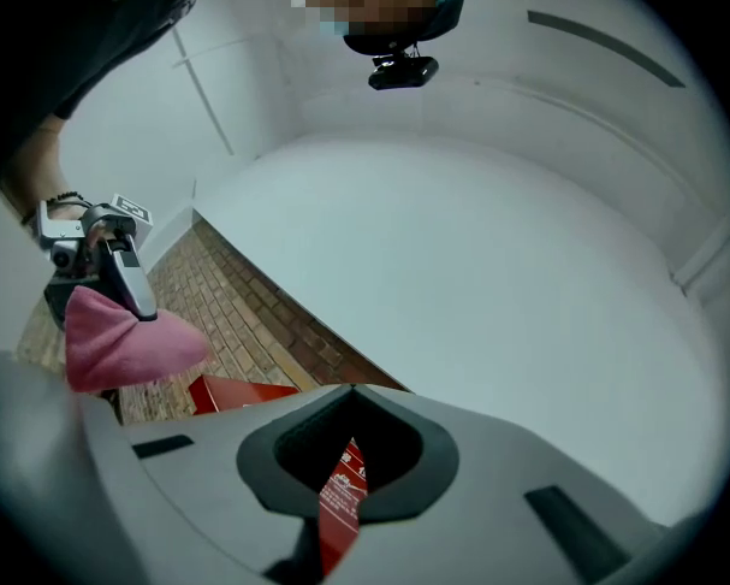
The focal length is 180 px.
Q: What's the depth to the box at (232, 394)? [inches] Roughly is fine.
A: 6
Q: What's the depth to point (242, 313)? [inches] Roughly is fine.
A: 27
Q: What's the depth to point (515, 311)? [inches] Roughly is fine.
A: 16
Q: What's the depth to point (342, 235)? [inches] Roughly is fine.
A: 24
